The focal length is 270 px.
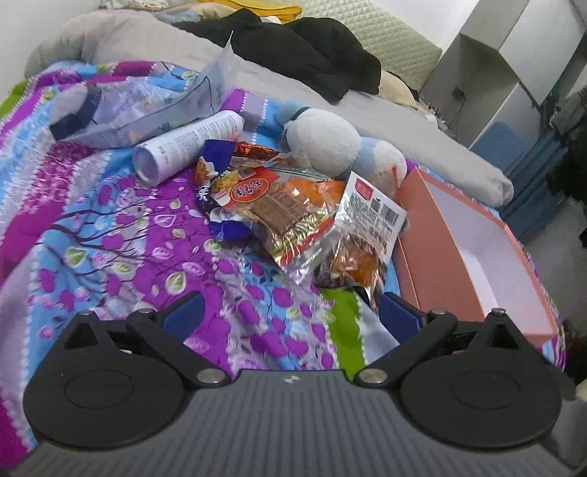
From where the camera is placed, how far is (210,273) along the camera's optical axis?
26.3 centimetres

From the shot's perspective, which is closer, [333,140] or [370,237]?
[370,237]

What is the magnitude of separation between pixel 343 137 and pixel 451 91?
2.093 meters

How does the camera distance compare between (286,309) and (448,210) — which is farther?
(448,210)

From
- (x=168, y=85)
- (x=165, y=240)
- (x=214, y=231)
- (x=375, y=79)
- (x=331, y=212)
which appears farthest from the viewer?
(x=375, y=79)

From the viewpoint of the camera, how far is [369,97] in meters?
0.900

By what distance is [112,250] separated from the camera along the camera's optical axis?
0.230 metres

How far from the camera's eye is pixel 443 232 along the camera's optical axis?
1.093 feet

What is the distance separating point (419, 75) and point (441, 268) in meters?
2.013

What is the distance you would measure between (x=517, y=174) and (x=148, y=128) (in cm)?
283.3

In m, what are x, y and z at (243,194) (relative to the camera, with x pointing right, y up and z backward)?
(-0.062, 0.045, -0.337)

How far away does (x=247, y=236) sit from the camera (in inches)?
13.59

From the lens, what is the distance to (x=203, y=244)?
0.909 ft

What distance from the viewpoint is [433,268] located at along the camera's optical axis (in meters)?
0.333

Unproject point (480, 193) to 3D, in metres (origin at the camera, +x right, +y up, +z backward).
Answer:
(0.718, 0.143, -0.872)

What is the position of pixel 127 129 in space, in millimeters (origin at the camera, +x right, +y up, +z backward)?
(-216, 131, -292)

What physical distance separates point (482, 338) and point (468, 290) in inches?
9.68

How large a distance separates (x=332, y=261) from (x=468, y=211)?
0.364 metres

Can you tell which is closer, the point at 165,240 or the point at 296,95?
the point at 165,240

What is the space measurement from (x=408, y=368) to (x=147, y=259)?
0.820ft

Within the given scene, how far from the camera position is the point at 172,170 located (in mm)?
326

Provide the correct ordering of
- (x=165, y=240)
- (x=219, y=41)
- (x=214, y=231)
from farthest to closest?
(x=219, y=41) → (x=214, y=231) → (x=165, y=240)

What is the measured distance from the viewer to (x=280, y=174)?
391mm
